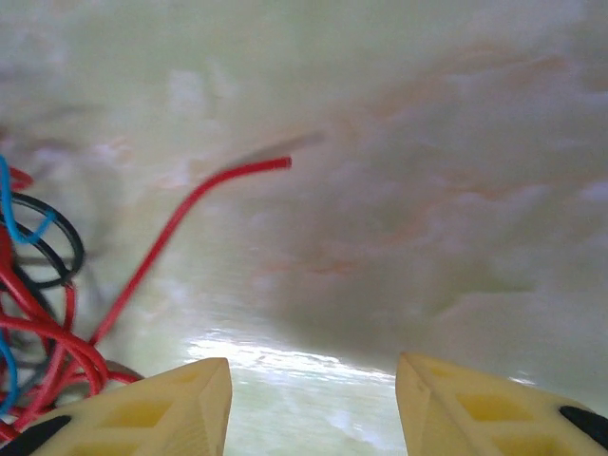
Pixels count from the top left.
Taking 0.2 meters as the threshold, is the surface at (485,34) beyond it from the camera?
no
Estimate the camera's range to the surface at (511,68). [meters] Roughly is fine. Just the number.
0.10
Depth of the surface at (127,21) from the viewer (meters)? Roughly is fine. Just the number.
0.12
